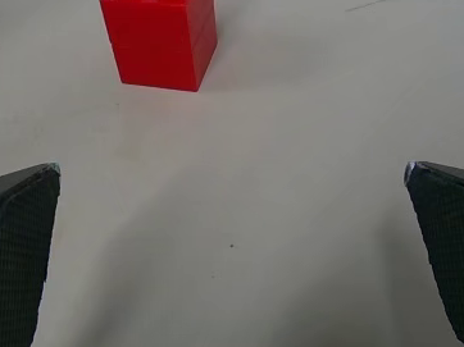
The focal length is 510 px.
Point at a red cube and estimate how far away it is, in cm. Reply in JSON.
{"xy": [159, 16], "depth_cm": 15.9}
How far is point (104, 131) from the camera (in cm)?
17.0
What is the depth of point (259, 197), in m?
0.141
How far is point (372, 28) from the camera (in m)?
0.186
